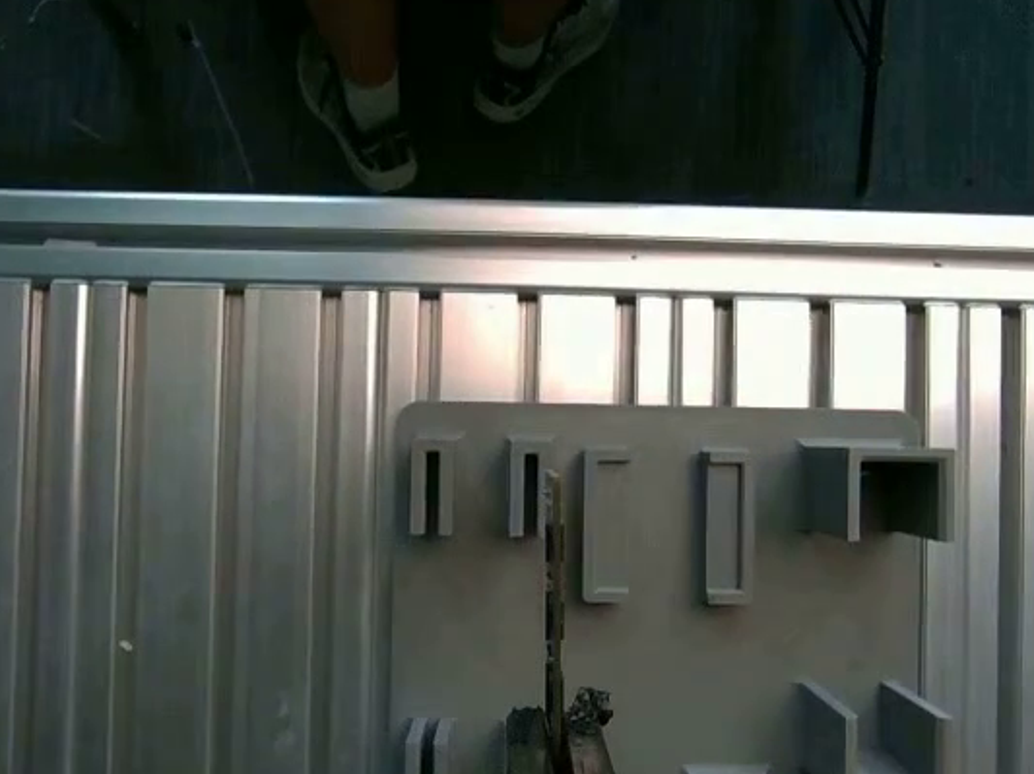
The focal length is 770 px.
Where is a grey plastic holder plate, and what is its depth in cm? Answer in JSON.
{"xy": [709, 602], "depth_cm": 28.9}
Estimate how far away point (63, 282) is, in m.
0.307
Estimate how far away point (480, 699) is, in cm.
29.9
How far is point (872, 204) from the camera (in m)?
1.120
